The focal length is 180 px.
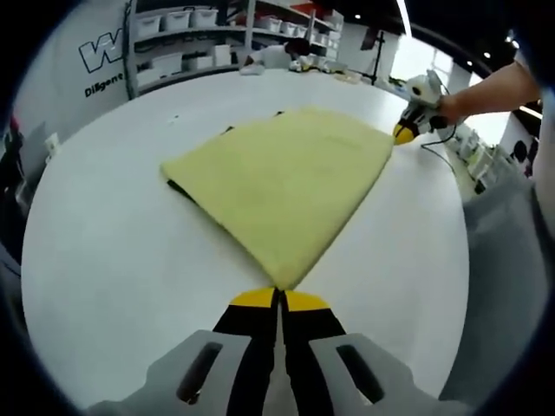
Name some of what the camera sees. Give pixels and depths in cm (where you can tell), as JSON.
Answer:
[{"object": "template", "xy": [178, 185], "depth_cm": 18.0}, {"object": "person", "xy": [277, 55], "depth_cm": 130.0}, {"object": "yellow garment", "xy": [282, 177], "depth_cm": 19.4}, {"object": "round white table", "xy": [113, 260]}]

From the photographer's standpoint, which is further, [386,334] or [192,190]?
[192,190]

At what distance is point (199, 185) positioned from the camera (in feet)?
0.594

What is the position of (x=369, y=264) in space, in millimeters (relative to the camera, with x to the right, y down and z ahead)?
(78, 50, 142)

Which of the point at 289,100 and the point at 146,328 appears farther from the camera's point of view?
the point at 289,100

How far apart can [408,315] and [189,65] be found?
2698 mm

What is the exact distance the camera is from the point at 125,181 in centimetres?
17.9

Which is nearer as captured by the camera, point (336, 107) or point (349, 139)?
point (349, 139)

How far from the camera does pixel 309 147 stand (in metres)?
0.244

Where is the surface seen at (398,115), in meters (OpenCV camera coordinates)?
(0.486, -0.381, 0.578)

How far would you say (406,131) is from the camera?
11.49 inches

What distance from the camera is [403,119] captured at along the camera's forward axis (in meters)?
0.303

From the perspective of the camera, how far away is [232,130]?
26.5cm

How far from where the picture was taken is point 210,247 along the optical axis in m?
0.140

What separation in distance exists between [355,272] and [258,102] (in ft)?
1.389

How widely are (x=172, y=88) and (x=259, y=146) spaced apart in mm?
721

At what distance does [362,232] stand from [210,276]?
141mm

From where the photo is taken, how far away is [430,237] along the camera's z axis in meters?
0.168
